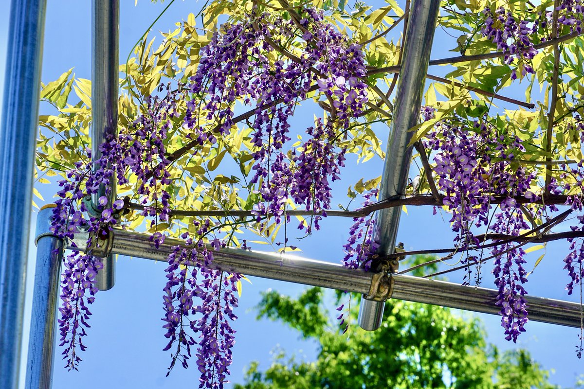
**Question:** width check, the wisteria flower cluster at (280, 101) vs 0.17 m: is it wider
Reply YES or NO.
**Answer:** YES.

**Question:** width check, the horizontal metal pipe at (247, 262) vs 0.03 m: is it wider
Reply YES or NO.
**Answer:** YES.

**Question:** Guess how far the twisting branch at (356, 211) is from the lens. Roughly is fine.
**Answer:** 74 in.

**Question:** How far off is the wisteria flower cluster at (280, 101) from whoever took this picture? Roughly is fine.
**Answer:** 73 in.

